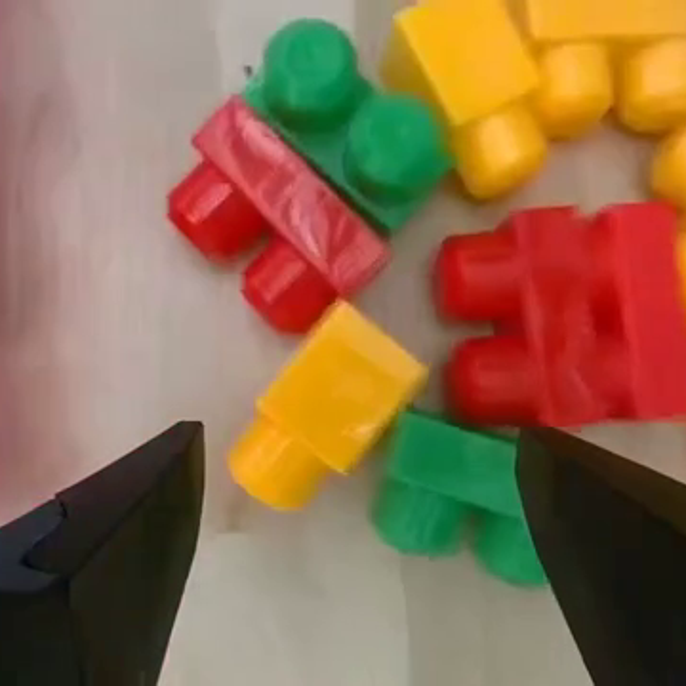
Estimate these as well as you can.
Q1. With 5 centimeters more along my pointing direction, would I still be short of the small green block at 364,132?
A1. yes

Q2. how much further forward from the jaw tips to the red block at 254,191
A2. approx. 0.076 meters

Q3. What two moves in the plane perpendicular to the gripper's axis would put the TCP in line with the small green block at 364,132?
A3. 0.004 meters to the right and 0.053 meters up

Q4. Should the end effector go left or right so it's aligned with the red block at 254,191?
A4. left

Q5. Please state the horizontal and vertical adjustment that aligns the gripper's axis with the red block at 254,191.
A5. 0.026 meters to the left and 0.038 meters up

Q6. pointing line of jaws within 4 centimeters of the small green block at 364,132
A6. no

